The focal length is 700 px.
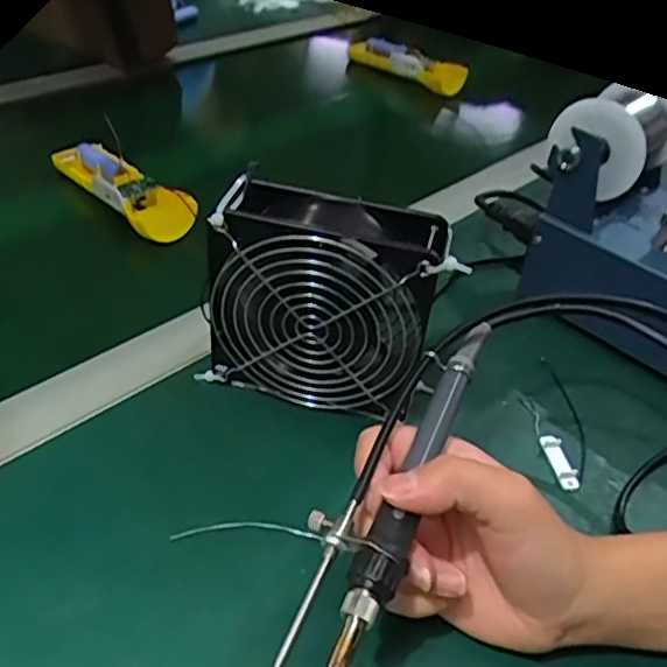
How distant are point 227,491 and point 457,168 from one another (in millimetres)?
869

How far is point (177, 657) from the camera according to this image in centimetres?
29.8

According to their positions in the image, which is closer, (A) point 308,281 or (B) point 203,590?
(B) point 203,590

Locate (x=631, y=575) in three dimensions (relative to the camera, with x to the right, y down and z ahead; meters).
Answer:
(0.125, 0.102, 0.293)

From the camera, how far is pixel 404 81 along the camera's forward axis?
2.752 feet

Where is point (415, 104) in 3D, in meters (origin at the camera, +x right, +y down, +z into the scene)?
(0.102, -0.285, 0.866)

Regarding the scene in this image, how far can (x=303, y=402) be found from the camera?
0.41 meters

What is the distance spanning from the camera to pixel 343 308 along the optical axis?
0.36 meters

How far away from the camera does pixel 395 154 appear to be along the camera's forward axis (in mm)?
1098

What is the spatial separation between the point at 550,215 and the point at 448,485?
0.857 feet

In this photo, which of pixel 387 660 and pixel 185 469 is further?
pixel 185 469

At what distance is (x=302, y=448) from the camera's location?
0.40 meters

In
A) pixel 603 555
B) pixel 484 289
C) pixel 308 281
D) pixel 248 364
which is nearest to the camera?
pixel 603 555

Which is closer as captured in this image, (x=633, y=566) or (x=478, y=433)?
(x=633, y=566)

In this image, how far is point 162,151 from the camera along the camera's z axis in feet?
2.90

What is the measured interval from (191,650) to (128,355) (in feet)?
0.61

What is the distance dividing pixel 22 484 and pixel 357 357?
0.608ft

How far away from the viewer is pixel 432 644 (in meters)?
0.31

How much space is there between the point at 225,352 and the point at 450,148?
797 millimetres

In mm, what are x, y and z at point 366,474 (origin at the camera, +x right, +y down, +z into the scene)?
(14, 59, 293)

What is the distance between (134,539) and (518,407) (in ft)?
0.77

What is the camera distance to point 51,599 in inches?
12.39

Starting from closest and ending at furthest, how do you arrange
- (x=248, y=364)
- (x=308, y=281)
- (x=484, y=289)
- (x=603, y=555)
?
(x=603, y=555) < (x=308, y=281) < (x=248, y=364) < (x=484, y=289)
